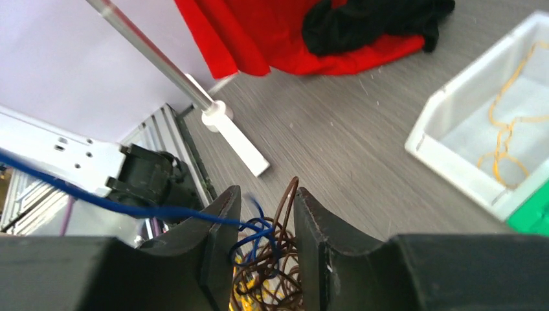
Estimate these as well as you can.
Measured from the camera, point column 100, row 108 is 61.9 cm away.
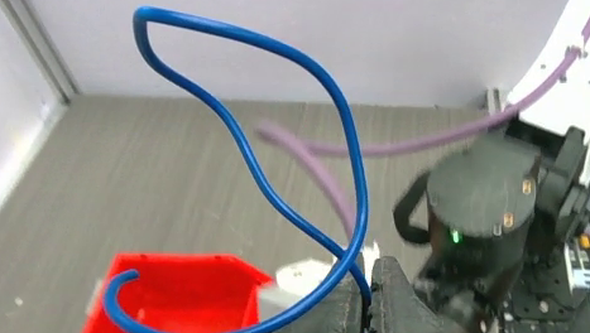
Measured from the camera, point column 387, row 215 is 73.6 cm away.
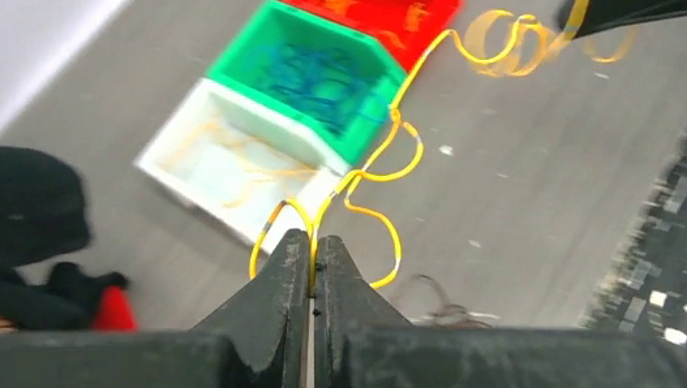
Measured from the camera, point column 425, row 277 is 55.0 cm away.
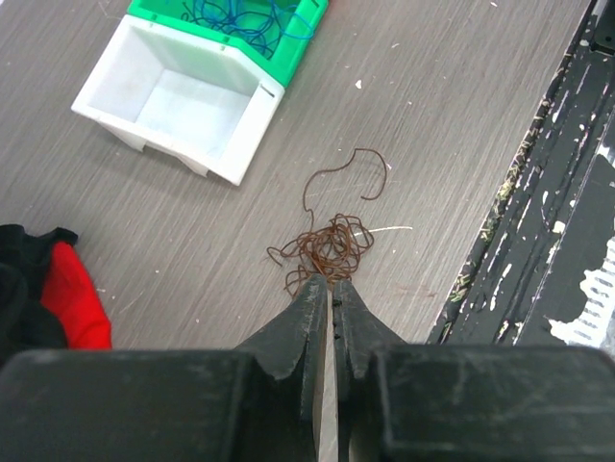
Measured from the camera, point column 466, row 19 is 47.0 cm away.
